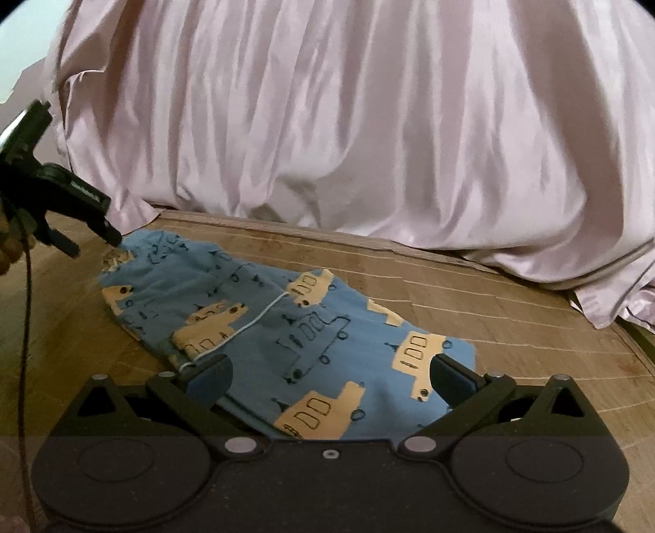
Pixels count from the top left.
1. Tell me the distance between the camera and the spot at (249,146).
506 millimeters
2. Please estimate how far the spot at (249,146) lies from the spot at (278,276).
298 millimeters
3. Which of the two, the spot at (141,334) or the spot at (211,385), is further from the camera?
the spot at (141,334)
